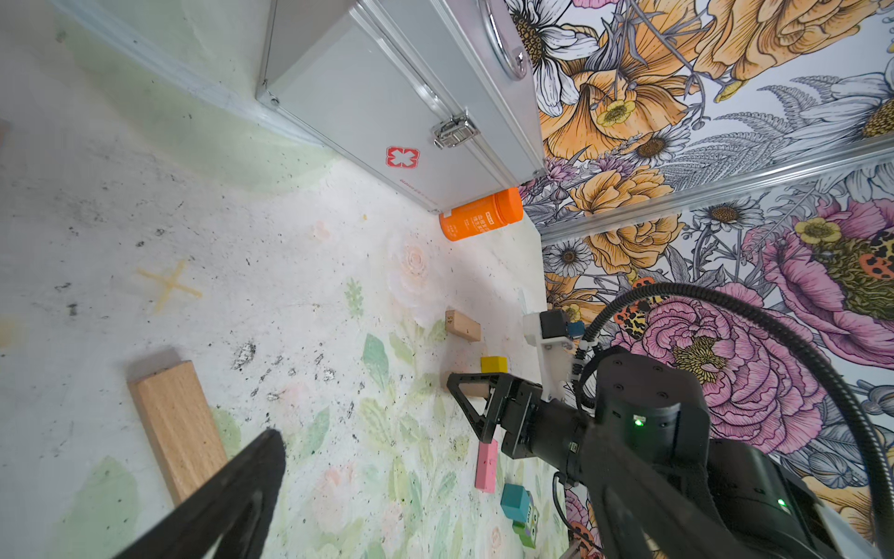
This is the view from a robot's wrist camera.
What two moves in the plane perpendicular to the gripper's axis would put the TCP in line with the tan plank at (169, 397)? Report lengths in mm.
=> You'd move 140 mm left and 44 mm down.
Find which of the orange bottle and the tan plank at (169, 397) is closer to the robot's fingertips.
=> It would be the tan plank.
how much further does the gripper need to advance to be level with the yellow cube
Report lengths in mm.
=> 300 mm.
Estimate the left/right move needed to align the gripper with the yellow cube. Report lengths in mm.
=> 102 mm right or so.
